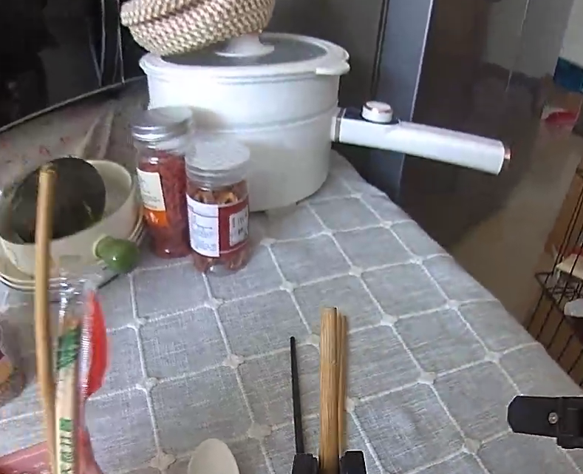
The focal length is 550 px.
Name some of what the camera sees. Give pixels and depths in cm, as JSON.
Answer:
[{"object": "white pot", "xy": [255, 103], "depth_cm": 44.2}, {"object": "black chopstick", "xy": [297, 399], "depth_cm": 32.6}, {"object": "green squash", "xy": [70, 214], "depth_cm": 39.1}]

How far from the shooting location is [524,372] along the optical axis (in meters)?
0.350

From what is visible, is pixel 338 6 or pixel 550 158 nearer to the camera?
pixel 338 6

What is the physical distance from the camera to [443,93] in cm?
66.0

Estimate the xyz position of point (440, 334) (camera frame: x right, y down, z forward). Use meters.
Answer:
(0.134, 0.085, 0.388)

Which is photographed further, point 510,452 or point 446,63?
point 446,63

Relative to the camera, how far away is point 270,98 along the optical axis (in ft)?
1.451

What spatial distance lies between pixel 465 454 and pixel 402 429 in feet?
0.171

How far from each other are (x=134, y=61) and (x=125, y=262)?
0.371 metres

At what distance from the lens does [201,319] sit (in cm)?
39.5

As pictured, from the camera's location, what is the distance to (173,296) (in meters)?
0.419

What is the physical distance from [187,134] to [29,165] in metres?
0.331

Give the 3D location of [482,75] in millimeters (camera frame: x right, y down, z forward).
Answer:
(333, -314, 747)

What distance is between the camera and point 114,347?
0.365m

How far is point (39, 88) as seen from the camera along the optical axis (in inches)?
20.57

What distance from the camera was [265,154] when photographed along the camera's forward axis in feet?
1.570

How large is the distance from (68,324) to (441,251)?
0.414m

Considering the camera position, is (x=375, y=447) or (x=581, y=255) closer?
(x=375, y=447)
